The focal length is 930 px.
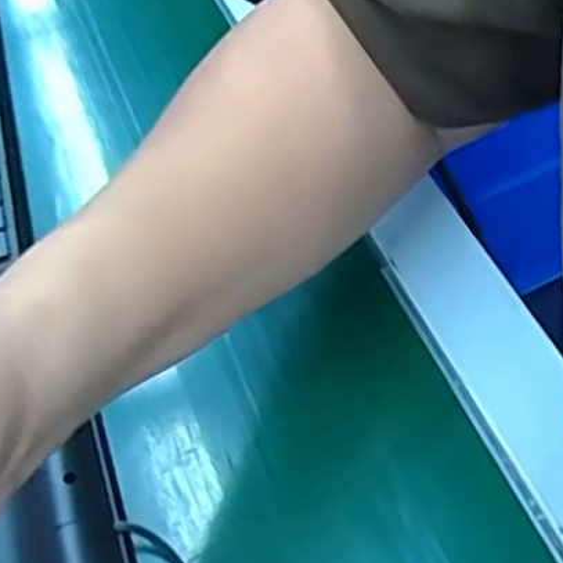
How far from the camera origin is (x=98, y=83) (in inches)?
21.38

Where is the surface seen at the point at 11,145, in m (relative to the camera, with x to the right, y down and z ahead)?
(-0.143, -0.073, 0.500)

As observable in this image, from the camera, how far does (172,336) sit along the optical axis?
292mm

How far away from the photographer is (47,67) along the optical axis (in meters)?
0.576

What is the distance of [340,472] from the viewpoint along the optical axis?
1.428 ft

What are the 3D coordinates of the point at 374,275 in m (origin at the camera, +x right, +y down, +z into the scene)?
(0.043, -0.003, 0.426)

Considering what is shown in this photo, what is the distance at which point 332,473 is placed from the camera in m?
0.434

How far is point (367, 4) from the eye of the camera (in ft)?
0.998

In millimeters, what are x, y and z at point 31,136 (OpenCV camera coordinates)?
(-136, -80, 511)

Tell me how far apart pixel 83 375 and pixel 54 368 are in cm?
1.3

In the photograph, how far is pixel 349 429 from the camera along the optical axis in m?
0.436

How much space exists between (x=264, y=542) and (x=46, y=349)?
0.669 feet

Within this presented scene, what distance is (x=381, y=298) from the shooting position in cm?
43.2

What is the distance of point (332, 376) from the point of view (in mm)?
432

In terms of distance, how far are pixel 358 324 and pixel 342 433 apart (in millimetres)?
51
